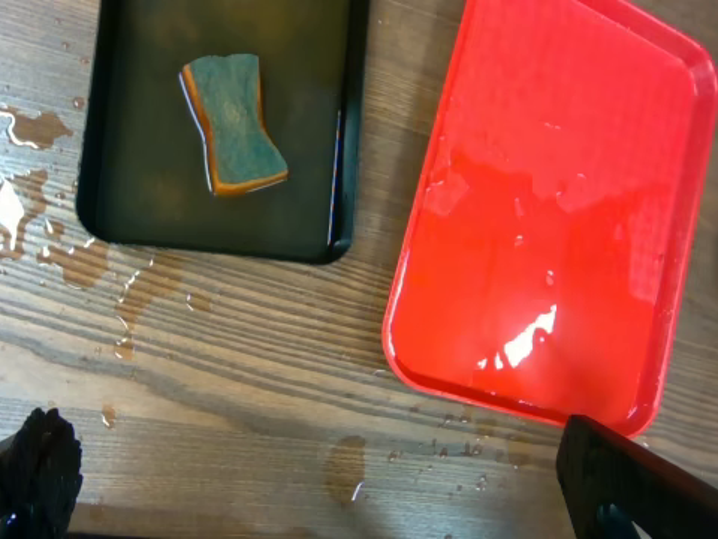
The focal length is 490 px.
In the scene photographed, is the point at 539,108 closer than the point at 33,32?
No

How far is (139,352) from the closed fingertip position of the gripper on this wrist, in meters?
0.28

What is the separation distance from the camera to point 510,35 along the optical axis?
45.1 centimetres

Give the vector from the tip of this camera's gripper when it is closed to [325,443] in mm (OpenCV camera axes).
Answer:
(-18, 103, 285)

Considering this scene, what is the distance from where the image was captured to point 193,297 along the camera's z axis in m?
0.35

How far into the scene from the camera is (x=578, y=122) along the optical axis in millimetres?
475

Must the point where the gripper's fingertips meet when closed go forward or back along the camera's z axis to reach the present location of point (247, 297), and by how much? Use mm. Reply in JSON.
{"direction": "forward", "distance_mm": 267}

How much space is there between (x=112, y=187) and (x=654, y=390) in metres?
0.51

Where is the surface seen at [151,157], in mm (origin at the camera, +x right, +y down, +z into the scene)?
(-148, -80, 336)

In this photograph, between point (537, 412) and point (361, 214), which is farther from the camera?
point (537, 412)

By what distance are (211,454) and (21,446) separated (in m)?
0.30

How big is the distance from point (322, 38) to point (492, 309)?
10.53 inches

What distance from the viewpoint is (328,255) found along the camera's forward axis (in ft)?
1.24

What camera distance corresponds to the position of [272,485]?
36.4 centimetres

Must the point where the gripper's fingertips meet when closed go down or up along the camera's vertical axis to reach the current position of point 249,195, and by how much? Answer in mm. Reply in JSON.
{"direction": "up", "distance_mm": 90}

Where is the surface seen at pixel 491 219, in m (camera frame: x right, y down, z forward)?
(0.115, -0.044, 0.438)

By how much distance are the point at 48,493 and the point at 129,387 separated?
10.81 inches

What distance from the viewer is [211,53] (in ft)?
1.16

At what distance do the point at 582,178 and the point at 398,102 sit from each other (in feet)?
0.64

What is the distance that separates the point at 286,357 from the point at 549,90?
342 millimetres

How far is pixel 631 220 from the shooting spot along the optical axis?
493mm

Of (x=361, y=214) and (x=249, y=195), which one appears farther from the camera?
(x=361, y=214)

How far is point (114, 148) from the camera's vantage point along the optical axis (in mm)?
327

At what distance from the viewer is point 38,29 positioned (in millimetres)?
316

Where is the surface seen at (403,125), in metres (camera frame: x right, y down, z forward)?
(0.036, -0.121, 0.413)
